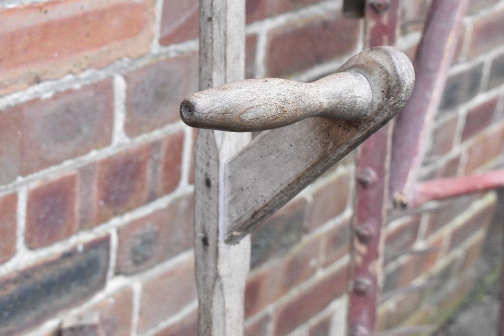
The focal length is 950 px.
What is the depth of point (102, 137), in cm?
116.9
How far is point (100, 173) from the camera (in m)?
1.181
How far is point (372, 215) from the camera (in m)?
1.277
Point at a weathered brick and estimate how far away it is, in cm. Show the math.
Pixel: (310, 43)
Opposite edges: (265, 61), (359, 24)
Size in pixels = √((359 − 265)² + (61 − 24)²) = 101 px
Actual size ≈ 15.0 cm
Distance from the camera = focal length × actual size ÷ size in pixels = 950 × 15.0 ÷ 101 = 141.1 cm
